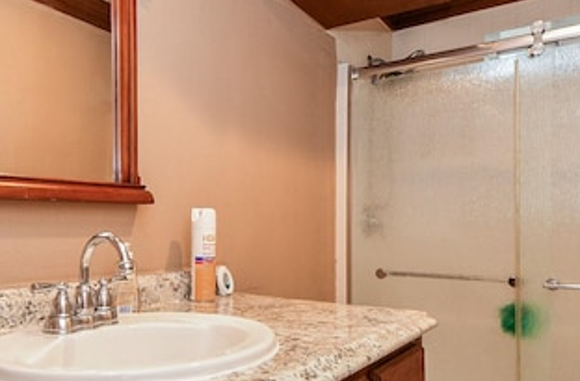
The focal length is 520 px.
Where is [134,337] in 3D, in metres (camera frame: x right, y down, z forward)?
(-0.28, 0.26, 0.88)

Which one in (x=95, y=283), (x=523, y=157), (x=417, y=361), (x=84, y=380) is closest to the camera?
(x=84, y=380)

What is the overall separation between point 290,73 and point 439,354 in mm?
1224

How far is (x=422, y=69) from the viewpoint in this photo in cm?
221

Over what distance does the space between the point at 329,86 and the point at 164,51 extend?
3.38 feet

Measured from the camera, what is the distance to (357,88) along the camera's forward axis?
2.30 meters

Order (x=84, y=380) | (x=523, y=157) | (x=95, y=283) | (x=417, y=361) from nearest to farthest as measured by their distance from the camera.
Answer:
1. (x=84, y=380)
2. (x=95, y=283)
3. (x=417, y=361)
4. (x=523, y=157)

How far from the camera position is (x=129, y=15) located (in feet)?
3.88

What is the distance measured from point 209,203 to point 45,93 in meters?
0.57

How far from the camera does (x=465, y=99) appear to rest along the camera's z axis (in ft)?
7.06

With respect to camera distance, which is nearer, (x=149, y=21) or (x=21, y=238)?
(x=21, y=238)

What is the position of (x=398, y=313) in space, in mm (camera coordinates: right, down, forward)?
(217, 259, 1112)

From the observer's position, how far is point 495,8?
8.47 ft

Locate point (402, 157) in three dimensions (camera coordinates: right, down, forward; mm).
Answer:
(433, -124, 2239)

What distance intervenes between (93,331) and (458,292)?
161 cm

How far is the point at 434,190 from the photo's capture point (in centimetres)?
218

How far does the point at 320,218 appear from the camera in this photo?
6.90 feet

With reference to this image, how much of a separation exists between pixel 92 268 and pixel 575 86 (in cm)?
174

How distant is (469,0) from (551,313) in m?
1.42

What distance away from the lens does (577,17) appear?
2.43m

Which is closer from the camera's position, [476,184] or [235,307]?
[235,307]

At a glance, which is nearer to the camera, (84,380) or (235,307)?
(84,380)

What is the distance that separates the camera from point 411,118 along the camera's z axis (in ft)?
7.35
